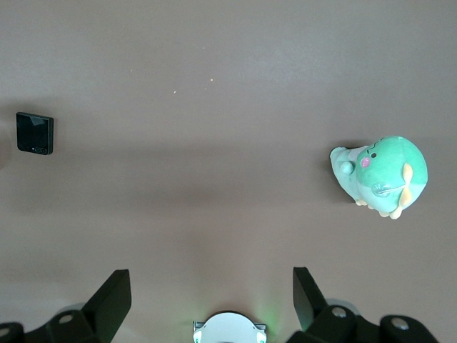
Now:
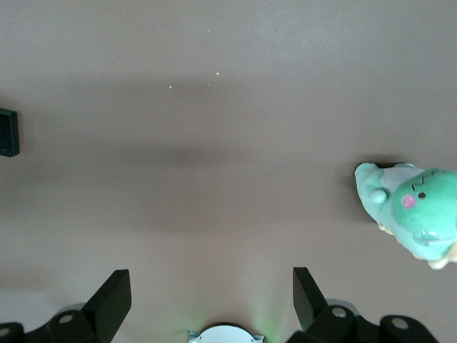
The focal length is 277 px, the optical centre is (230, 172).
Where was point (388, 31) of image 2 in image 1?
[340, 40]
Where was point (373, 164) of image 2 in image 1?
[343, 148]
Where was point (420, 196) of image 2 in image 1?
[372, 156]
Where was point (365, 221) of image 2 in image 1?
[345, 202]
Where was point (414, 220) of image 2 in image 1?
[370, 175]
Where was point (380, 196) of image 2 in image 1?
[346, 165]
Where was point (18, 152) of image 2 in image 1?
[51, 151]
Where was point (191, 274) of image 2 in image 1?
[195, 260]
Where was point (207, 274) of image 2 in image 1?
[209, 259]
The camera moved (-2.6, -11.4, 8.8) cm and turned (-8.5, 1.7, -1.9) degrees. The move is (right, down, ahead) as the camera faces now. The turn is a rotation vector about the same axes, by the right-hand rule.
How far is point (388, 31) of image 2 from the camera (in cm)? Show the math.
Match in image 1: (340, 40)
Lens distortion: small
With the camera's turn undone = (340, 40) rotated by (8.5, -1.7, 1.9) degrees = (345, -9)
Shift in x = 345 - 388 = -43 px
Pixels from centre = 345 - 230 = 115 px
Depth = (focal length * move right - pixels from centre * move ahead) / shift = (277 * (-2.6) - 115 * 8.8) / (-43) = (-720.2 - 1012) / (-43) = -1732.2 / (-43) = 40.3 cm
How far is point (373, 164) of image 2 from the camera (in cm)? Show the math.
Match in image 1: (343, 148)
Lens distortion: small
With the camera's turn undone = (343, 148) rotated by (8.5, -1.7, 1.9) degrees = (337, 110)
Shift in y = 110 - 164 = -54 px
Pixels from centre = 110 - 172 = -62 px
Depth = (focal length * move down - pixels from centre * move ahead) / shift = (277 * (-11.4) - (-62) * 8.8) / (-54) = (-3157.8 - (-545.6)) / (-54) = -2612.2 / (-54) = 48.4 cm
